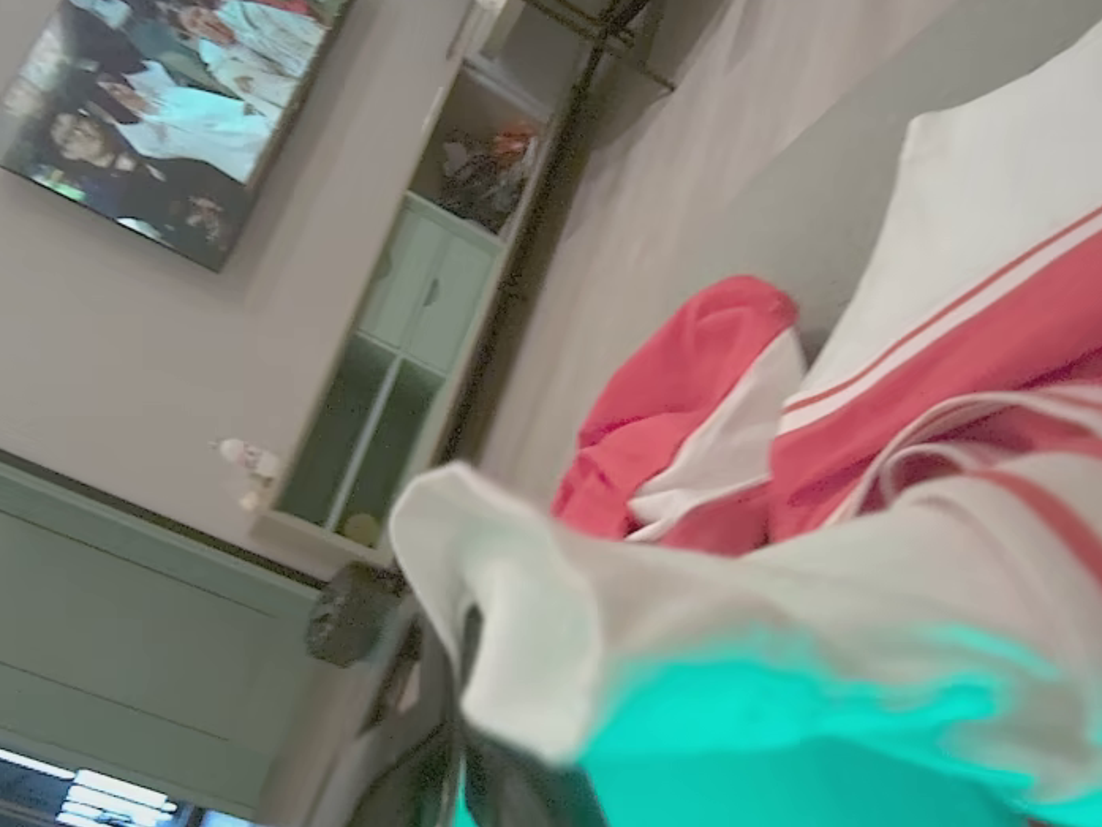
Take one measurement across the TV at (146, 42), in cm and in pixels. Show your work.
True size ≈ 74.0 cm
Endpoints: (61, 0), (296, 116)
Apparent size = √((296 - 61)² + (116 - 0)²) = 262 px
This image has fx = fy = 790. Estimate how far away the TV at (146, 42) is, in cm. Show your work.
Distance from the camera = focal length × true size / apparent size = 790 × 74.0 / 262 = 223.1 cm
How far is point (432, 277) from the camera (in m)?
2.179
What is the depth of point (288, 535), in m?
2.232
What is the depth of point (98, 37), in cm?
224.3
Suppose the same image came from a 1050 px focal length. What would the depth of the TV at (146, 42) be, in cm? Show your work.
Distance from the camera = focal length × true size / apparent size = 1050 × 74.0 / 262 = 296.6 cm
